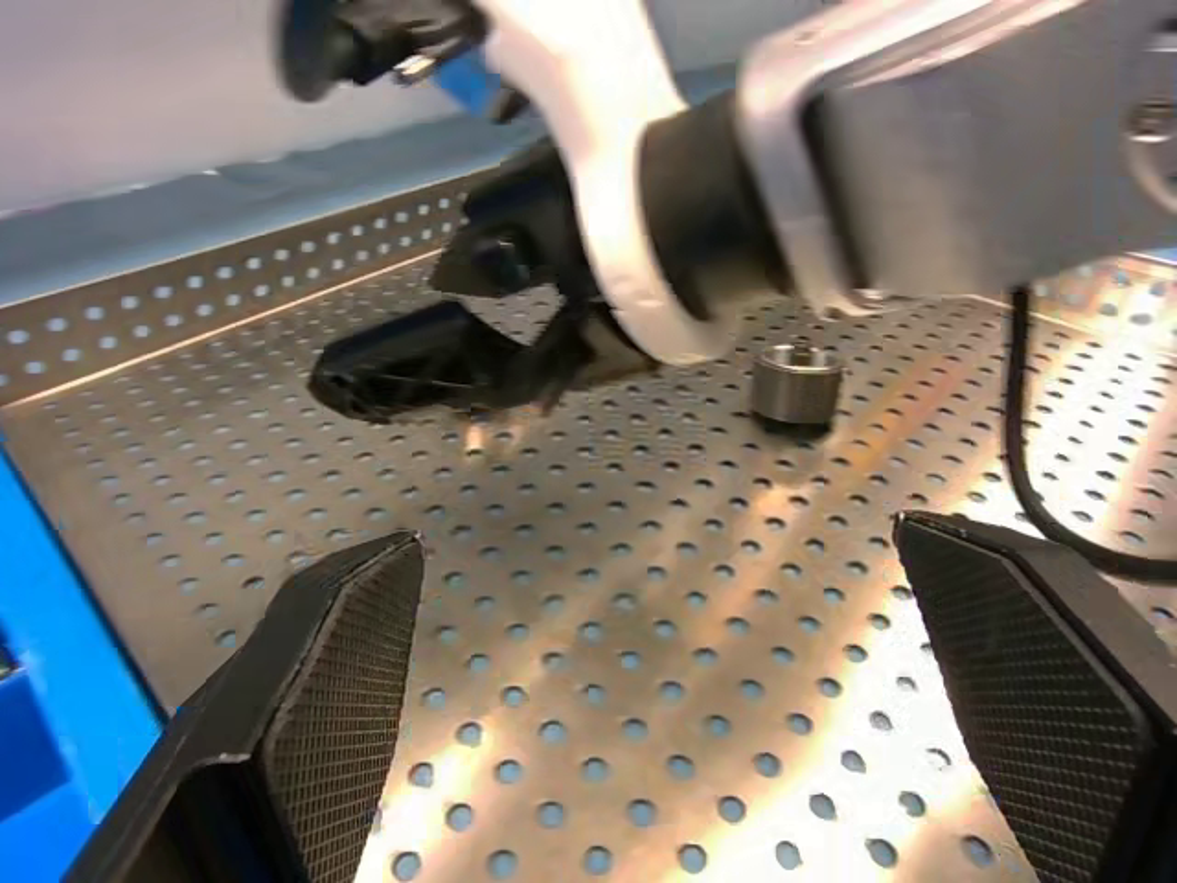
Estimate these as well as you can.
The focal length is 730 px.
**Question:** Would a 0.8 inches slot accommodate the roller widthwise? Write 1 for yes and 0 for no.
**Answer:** 0

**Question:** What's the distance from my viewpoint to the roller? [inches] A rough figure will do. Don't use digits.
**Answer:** eleven inches

